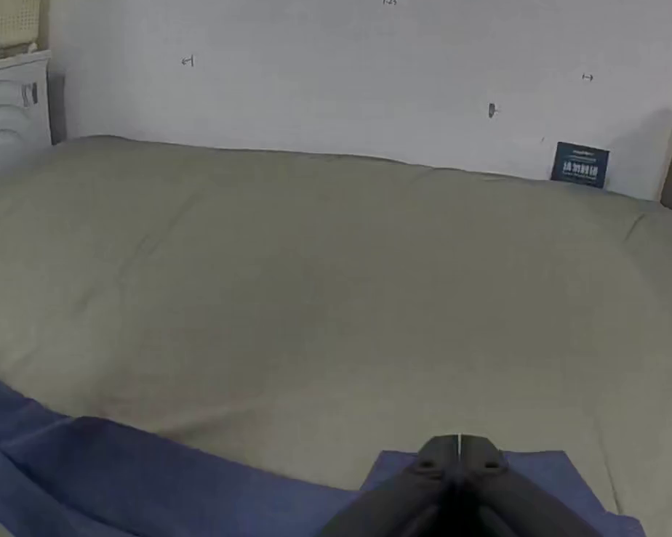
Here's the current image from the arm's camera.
Operator: nearer the camera? the spot at (246, 438) or the spot at (395, 76)
Robot: The spot at (246, 438).
Operator: distance from camera to the spot at (504, 41)? Roughly is fine.
Robot: About 971 mm.
Operator: If I'm looking through this camera, how far away is the spot at (260, 336)? Roughly is fine.
Robot: About 459 mm.
Operator: is the spot at (124, 266) closer than 300 mm to the camera
Robot: No.
Operator: How far is the spot at (155, 523) from the spot at (246, 438)? Roughly is fine.
Robot: About 117 mm.
Operator: Could you work out the distance between the spot at (124, 266) and the spot at (594, 469)? Roughly is fine.
Robot: About 635 mm.
